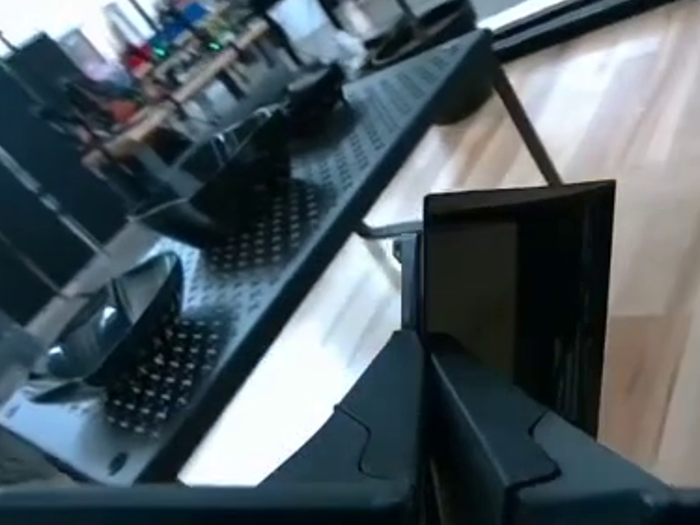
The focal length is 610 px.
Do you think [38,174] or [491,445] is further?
[38,174]

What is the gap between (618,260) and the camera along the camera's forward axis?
0.350 m

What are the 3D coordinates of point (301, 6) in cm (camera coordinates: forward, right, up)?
(390.6, -31.0, 165.1)

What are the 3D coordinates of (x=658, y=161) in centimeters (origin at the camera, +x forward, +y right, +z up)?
(39.7, 20.8, 6.8)

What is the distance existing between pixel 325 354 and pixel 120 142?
10.836 feet

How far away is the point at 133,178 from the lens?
3695 millimetres

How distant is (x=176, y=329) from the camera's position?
0.961ft

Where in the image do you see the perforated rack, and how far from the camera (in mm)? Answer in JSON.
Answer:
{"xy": [258, 217], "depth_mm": 350}

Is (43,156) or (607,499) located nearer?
(607,499)

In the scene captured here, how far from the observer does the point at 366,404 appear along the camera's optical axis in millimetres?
76

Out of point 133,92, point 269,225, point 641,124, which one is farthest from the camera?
point 133,92

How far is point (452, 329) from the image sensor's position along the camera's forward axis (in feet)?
0.371

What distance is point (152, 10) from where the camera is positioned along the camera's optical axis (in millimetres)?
3737

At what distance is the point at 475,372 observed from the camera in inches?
3.42

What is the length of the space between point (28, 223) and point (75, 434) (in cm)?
425.8

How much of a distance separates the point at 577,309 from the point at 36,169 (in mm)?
4428

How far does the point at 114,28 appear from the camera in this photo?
149.22 inches

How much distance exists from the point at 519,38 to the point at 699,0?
19.6cm
